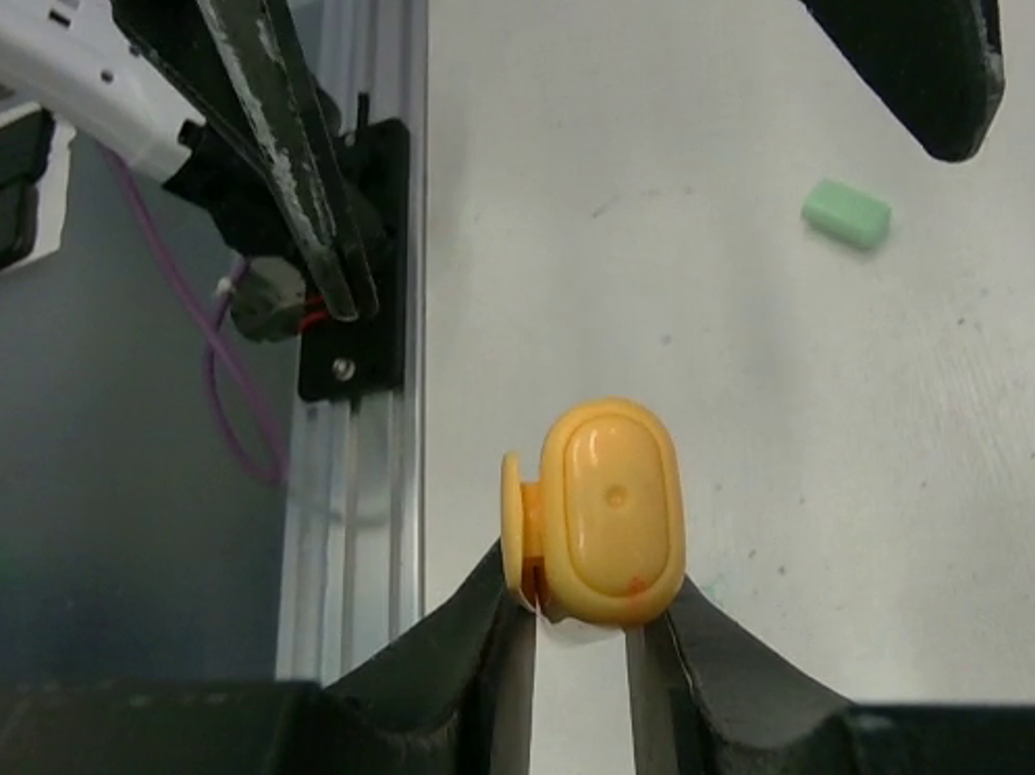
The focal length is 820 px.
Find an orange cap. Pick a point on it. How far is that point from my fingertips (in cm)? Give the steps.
Where the fingertips would meet: at (582, 506), depth ~ 14.9 cm
Orange cap: at (589, 535), depth ~ 7.7 cm
Ahead = object depth - fingertip depth = 7.7 - 14.9 = -7.2 cm
Right of the fingertips ~ 0.1 cm
Down from the fingertips ~ -0.6 cm
Straight-line distance = sqrt(ahead**2 + right**2 + down**2) = sqrt((-7.2)**2 + 0.1**2 + (-0.6)**2) = 7.2 cm
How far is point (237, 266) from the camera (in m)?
0.555
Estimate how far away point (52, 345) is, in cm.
61.2
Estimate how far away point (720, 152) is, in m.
0.463
